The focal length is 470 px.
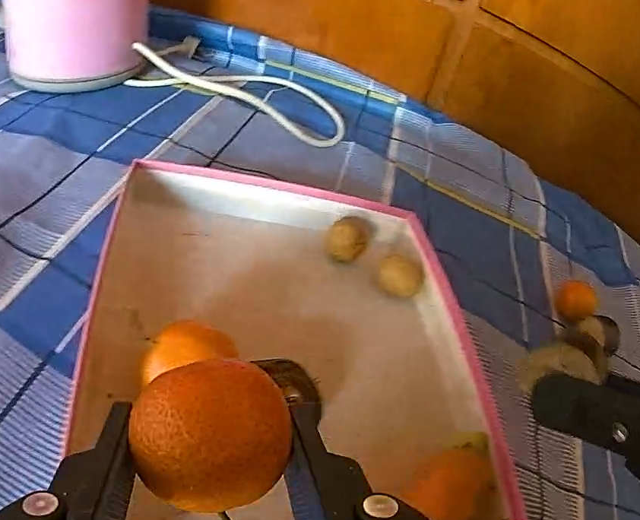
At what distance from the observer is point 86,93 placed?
1.207 feet

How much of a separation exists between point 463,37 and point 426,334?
38.4 cm

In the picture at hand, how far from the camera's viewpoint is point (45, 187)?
0.260m

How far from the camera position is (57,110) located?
332 millimetres

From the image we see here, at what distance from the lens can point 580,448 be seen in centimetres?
25.6

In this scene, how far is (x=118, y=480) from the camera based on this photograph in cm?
8.3

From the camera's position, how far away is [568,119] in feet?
1.666

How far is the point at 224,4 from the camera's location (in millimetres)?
491

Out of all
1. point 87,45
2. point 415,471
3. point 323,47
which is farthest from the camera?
point 323,47

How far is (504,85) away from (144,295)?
48.2 cm

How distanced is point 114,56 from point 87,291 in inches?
10.56

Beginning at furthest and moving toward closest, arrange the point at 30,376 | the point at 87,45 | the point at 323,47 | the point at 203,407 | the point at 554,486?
the point at 323,47 > the point at 87,45 > the point at 554,486 > the point at 30,376 > the point at 203,407

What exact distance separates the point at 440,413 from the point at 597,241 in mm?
366

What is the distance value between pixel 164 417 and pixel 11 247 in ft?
0.620

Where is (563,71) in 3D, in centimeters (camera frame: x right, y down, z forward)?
(30.6, -22.4, 47.6)

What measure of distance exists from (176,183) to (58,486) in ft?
0.714

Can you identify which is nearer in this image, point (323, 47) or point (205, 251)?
point (205, 251)

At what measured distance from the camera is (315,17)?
1.614 ft

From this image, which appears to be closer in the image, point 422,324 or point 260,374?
point 260,374

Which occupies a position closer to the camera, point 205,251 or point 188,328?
point 188,328

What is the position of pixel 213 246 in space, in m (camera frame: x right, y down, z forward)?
(-0.061, -0.008, 0.262)

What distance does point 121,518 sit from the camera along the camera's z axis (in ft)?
0.262

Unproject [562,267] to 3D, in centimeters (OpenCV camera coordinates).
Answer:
(24.2, 0.4, 41.6)
